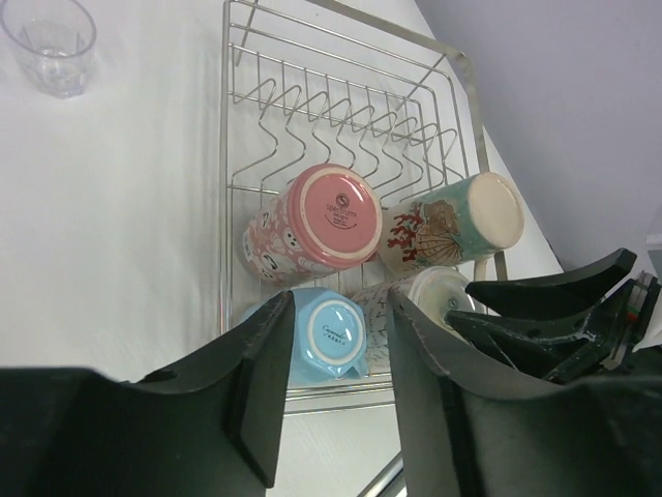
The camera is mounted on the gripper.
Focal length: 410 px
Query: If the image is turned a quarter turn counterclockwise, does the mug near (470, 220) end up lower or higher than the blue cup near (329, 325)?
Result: higher
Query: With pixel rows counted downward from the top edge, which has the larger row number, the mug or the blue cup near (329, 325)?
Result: the blue cup
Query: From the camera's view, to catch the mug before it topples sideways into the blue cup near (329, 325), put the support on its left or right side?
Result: left
